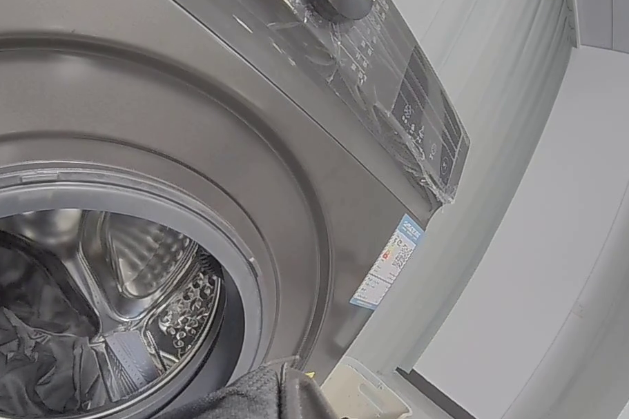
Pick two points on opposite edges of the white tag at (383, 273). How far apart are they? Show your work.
Actual size ≈ 11.1 cm
Edges: (362, 307), (416, 222)
Apparent size = √((416 − 362)² + (307 − 222)²) = 101 px
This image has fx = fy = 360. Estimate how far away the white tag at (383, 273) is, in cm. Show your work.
Distance = focal length × actual size / apparent size = 360 × 11.1 / 101 = 39.6 cm
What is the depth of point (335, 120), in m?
0.254
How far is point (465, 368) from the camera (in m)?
2.036
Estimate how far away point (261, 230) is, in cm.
27.3
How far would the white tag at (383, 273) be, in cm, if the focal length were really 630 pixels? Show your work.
Distance = focal length × actual size / apparent size = 630 × 11.1 / 101 = 69.2 cm
